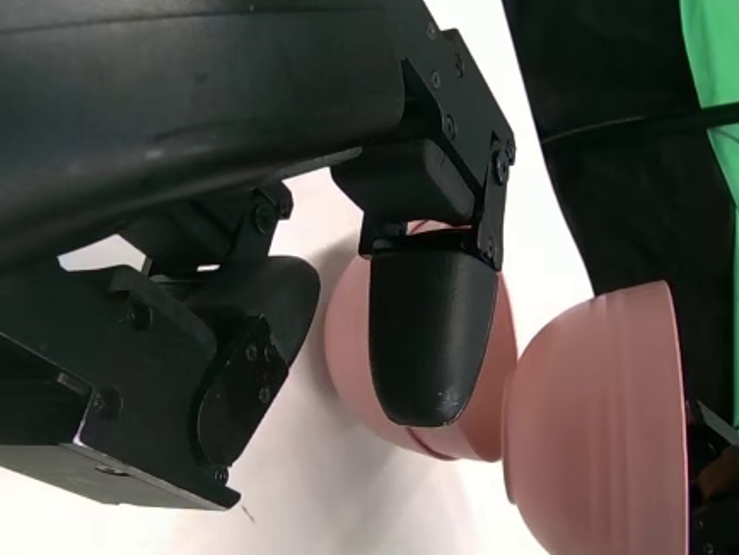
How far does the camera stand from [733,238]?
82.5 cm

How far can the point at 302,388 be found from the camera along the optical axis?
31.9 centimetres

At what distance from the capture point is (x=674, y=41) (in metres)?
0.763

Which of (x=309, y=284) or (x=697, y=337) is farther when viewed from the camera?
(x=697, y=337)

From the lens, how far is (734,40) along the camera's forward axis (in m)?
0.754

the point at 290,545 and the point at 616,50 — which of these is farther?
the point at 616,50

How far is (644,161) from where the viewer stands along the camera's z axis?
84.2 cm

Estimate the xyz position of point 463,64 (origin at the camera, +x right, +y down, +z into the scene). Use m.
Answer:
(0.018, -0.041, 0.130)

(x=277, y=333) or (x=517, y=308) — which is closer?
(x=277, y=333)

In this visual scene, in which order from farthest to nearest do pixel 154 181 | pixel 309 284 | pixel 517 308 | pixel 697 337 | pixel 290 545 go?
pixel 697 337 > pixel 517 308 > pixel 290 545 > pixel 309 284 > pixel 154 181

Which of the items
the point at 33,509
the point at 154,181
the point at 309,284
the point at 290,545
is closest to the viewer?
the point at 154,181

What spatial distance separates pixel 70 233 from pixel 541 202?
538 millimetres

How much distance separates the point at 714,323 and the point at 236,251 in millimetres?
903

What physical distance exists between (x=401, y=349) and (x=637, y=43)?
77.4 centimetres

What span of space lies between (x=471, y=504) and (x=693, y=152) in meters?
0.584

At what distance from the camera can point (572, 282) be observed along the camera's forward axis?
2.006 feet

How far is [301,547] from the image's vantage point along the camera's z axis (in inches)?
12.14

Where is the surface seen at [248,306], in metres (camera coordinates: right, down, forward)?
(-0.020, 0.005, 0.112)

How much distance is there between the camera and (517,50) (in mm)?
858

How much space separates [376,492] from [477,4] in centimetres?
36.0

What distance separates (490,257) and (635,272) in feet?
2.744

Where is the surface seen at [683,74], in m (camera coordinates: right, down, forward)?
(0.367, -0.238, 0.773)

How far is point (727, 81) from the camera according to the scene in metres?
0.766
